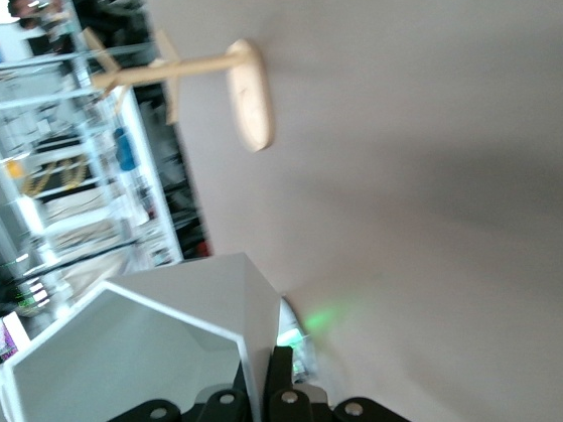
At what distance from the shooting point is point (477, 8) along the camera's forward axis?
0.339 m

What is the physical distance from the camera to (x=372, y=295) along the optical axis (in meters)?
0.656

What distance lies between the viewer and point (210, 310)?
0.147 metres

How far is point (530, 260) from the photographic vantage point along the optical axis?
0.374m

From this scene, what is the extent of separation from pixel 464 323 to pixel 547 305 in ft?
0.409

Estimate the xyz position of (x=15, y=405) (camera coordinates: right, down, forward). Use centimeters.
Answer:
(-9.7, 7.1, 14.2)

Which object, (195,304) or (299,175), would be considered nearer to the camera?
(195,304)

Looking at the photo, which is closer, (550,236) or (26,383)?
(26,383)

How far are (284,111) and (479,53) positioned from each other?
1.321ft

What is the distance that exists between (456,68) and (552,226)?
17.3 centimetres

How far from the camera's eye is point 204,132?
1197 mm

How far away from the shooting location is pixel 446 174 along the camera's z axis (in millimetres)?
432

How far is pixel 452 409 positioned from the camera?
556 millimetres

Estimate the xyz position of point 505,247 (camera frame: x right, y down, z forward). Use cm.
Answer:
(23.3, 3.8, 39.6)

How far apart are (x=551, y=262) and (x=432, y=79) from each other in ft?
0.707

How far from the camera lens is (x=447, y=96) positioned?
1.302 ft

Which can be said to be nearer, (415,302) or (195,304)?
(195,304)
